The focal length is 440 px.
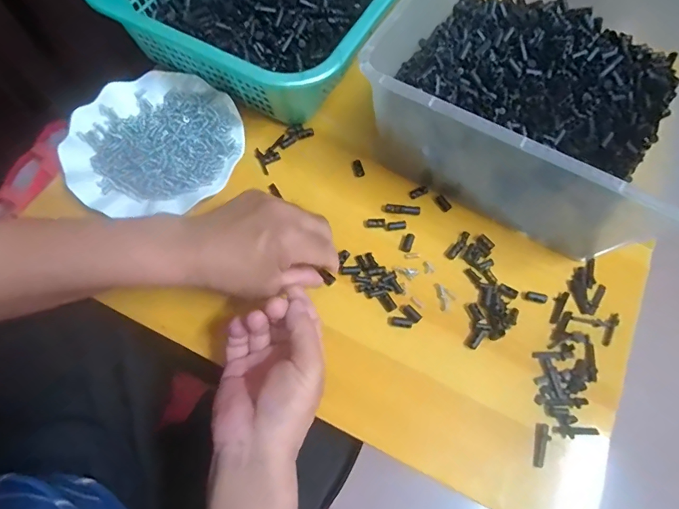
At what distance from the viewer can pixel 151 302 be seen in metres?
0.418

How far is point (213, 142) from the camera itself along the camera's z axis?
466 mm

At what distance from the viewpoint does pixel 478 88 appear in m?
0.456

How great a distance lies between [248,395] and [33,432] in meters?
0.286

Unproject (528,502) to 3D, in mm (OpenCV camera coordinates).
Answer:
(152, 200, 356)

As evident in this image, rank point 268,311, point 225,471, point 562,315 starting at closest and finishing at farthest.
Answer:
point 225,471 → point 268,311 → point 562,315

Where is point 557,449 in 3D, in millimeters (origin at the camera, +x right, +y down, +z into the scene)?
(186, 166, 375)

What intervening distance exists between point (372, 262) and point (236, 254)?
0.153 metres

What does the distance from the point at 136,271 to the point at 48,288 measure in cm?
5.9

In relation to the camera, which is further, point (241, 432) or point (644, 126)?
point (644, 126)

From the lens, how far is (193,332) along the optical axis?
40.8cm

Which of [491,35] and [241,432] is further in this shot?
[491,35]

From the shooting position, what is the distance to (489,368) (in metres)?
0.402

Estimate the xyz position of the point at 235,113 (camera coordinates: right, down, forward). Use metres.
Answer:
(-0.114, -0.155, 0.484)

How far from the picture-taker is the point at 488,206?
0.465 metres

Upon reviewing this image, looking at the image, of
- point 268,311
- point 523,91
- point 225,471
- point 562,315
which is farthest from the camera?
point 523,91

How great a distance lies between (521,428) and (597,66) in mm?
384

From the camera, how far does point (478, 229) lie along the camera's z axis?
1.495 feet

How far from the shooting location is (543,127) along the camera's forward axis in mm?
468

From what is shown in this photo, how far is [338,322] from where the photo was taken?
1.377 ft

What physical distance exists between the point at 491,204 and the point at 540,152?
0.451 ft

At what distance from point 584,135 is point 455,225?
0.556 feet

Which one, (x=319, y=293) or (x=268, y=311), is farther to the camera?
(x=319, y=293)
